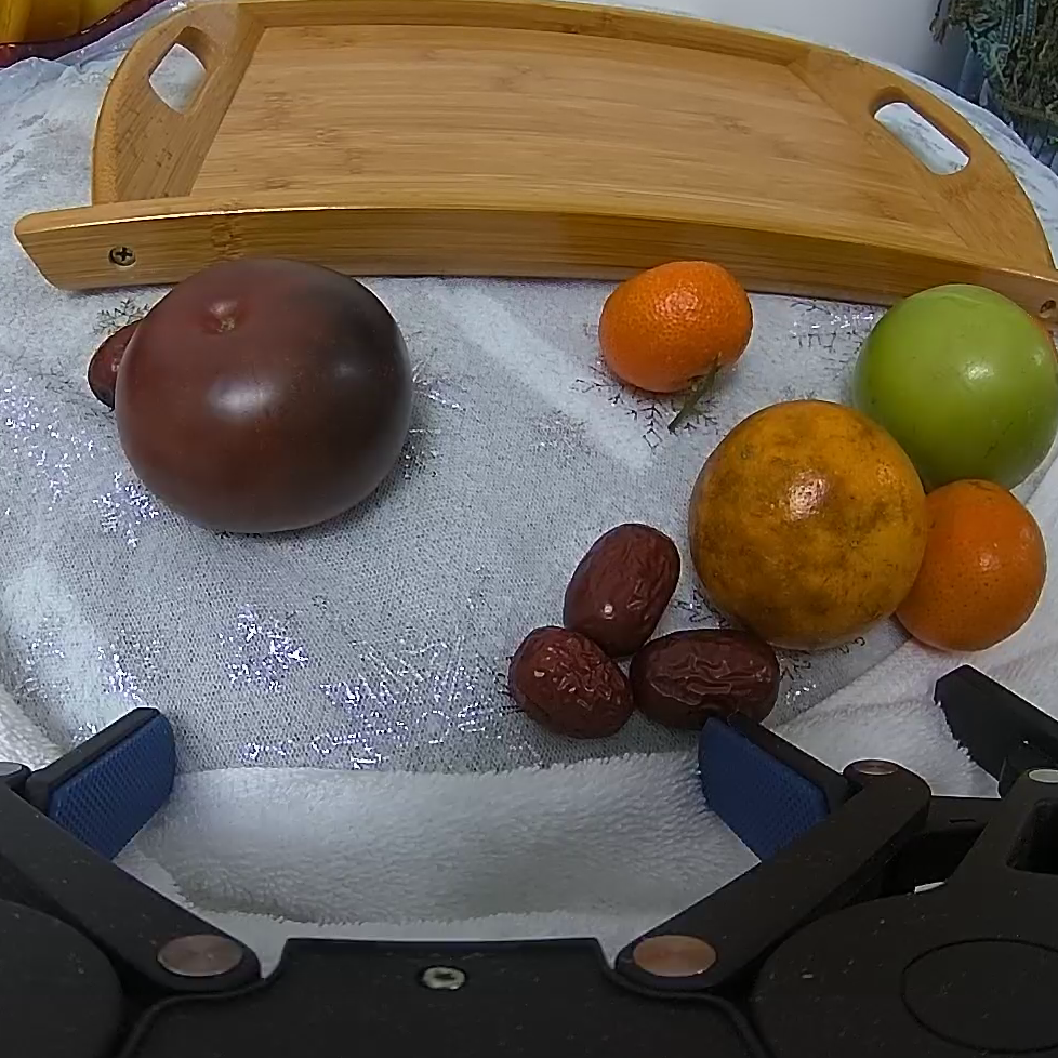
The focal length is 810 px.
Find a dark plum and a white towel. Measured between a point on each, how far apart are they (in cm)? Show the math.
Dark plum: at (261, 396), depth: about 15.3 cm
White towel: at (446, 818), depth: about 14.3 cm
Offset in the image plane: about 8.7 cm
Depth offset = 15.3 - 14.3 = 1.0 cm
Straight-line distance = sqrt(offset in the image plane^2 + depth offset^2) = sqrt(8.7^2 + 1.0^2) = 8.8 cm
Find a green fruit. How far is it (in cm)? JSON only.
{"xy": [961, 384], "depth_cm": 16.4}
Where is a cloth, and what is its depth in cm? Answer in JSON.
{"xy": [12, 300], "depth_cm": 22.5}
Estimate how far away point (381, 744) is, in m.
0.151
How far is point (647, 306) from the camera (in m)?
0.189
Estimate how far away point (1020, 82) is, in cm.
50.5
